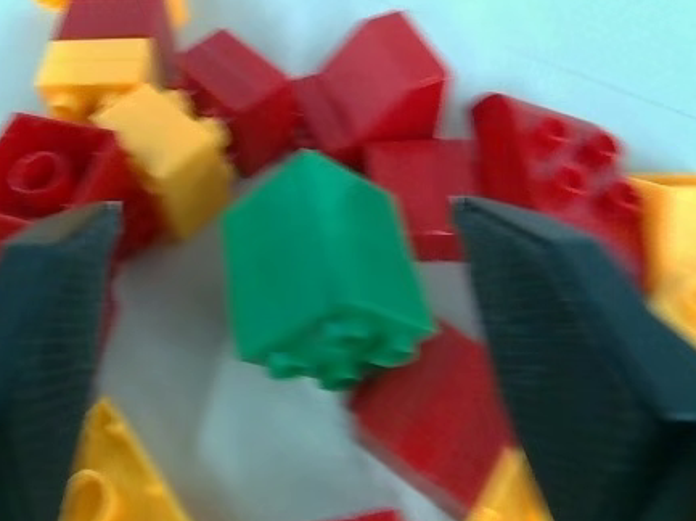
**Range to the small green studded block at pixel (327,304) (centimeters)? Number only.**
11

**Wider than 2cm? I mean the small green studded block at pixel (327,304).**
yes

